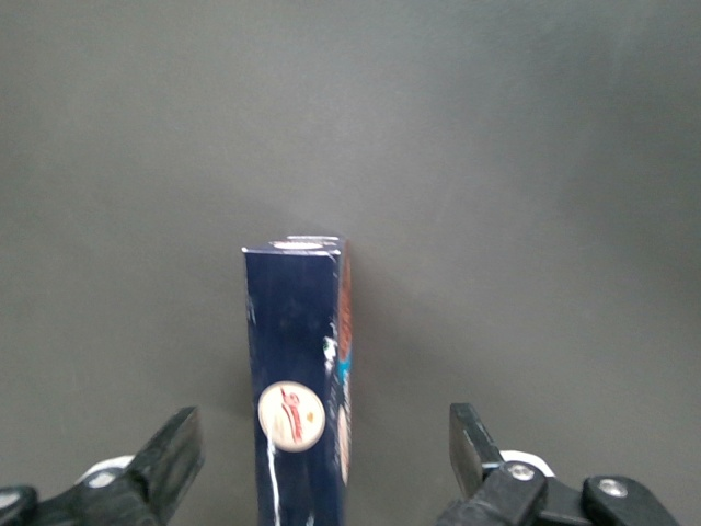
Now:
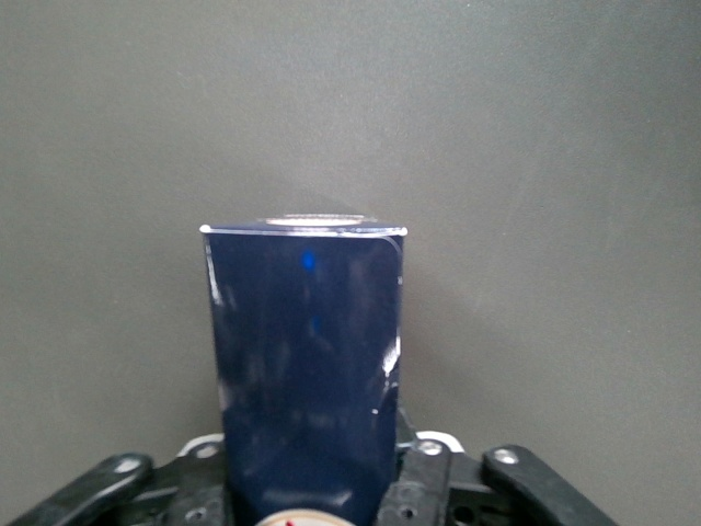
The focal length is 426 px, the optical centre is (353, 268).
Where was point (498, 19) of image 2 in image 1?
[418, 100]
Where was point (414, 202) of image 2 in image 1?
[368, 223]
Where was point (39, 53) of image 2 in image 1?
[122, 138]
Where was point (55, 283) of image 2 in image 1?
[131, 286]
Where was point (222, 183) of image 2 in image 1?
[240, 216]
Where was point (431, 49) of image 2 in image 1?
[374, 122]
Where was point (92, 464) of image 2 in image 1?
[157, 410]
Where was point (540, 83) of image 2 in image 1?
[449, 141]
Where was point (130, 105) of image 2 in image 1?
[179, 168]
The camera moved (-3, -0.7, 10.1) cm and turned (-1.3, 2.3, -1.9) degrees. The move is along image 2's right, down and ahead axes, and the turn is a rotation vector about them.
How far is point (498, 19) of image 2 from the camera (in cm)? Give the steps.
In image 1: (418, 100)
Lens distortion: small
With the camera's turn undone = (418, 100) rotated by (1.3, -2.3, 1.9) degrees = (407, 92)
Parallax in x = 407 - 498 = -91 px
Pixels from centre = 407 - 353 = 54 px
Depth = (focal length * move right - pixels from centre * move ahead) / parallax = (426 * (-3) - 54 * 10.1) / (-91) = (-1278 - 545.4) / (-91) = -1823.4 / (-91) = 20.0 cm
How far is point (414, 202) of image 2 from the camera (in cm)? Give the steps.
In image 1: (368, 223)
Lens distortion: small
With the camera's turn undone = (368, 223) rotated by (1.3, -2.3, 1.9) degrees = (353, 213)
Parallax in x = 353 - 414 = -61 px
Pixels from centre = 353 - 353 = 0 px
Depth = (focal length * move right - pixels from centre * move ahead) / parallax = (426 * (-3) - 0 * 10.1) / (-61) = (-1278 - 0) / (-61) = -1278 / (-61) = 21.0 cm
